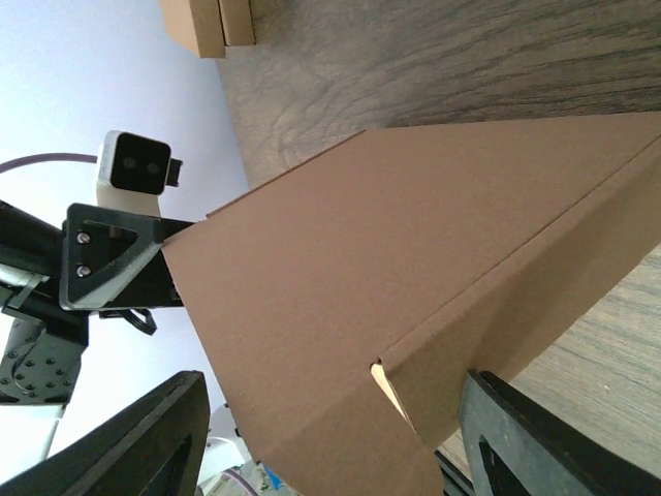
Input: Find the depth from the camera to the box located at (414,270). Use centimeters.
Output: about 10.3 cm
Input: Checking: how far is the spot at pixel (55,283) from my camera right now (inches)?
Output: about 13.4 in
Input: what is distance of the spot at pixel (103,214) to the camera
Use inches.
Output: about 9.7 in
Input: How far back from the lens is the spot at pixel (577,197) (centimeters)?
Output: about 10.4 cm
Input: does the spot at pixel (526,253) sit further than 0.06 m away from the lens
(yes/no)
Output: yes
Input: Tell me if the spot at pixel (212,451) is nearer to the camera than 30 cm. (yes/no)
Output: no
